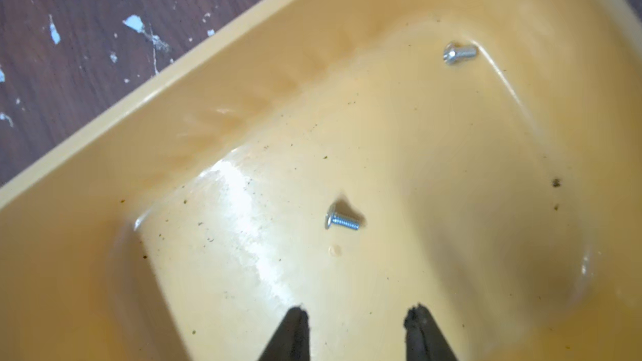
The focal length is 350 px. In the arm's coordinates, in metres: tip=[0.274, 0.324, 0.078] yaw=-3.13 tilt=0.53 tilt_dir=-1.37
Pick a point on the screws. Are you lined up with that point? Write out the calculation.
Screws: pixel (344, 220)
Where the gripper would land: (369, 258)
Gap right in the picture ≈ -0.012 m
Gap up in the picture ≈ 0.016 m
Picture right, in the arm's axes = (cos(yaw), sin(yaw)) = (cos(-3.13), sin(-3.13)) = (-1.000, -0.012)
Picture up, in the arm's axes = (-sin(yaw), cos(yaw)) = (0.012, -1.000)
Move = gap right × picture right + gap up × picture up = -0.012 × (-1.000, -0.012) + 0.016 × (0.012, -1.000) = (0.012, -0.016) m
Target = tip + move = (0.274, 0.324) + (0.012, -0.016) = (0.286, 0.308) m
Length of the move = √(0.012² + (-0.016)²) = 0.02000 m
Lined up (within 0.02 m)? 0.02000 ≥ 0.02, so no
